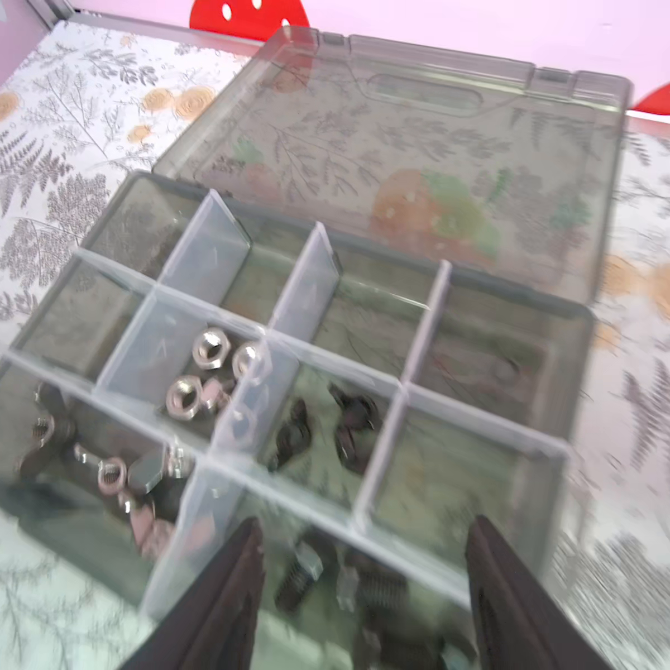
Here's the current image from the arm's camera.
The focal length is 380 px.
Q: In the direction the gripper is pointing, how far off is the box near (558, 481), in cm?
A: 5.2 cm.
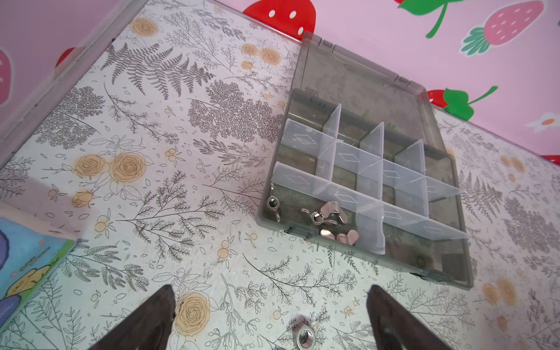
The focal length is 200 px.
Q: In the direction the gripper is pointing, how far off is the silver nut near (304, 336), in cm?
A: 7.0 cm.
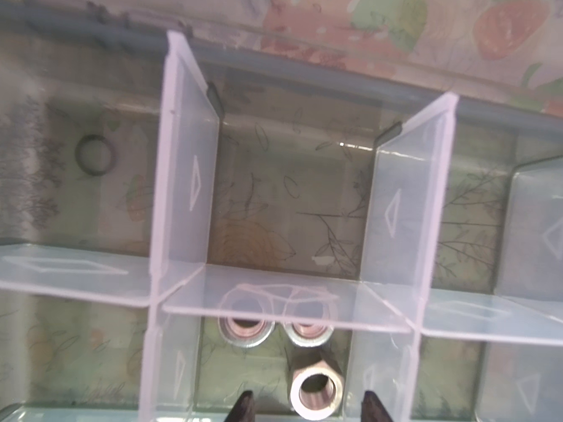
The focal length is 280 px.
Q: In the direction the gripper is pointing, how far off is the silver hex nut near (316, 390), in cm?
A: 3.0 cm.
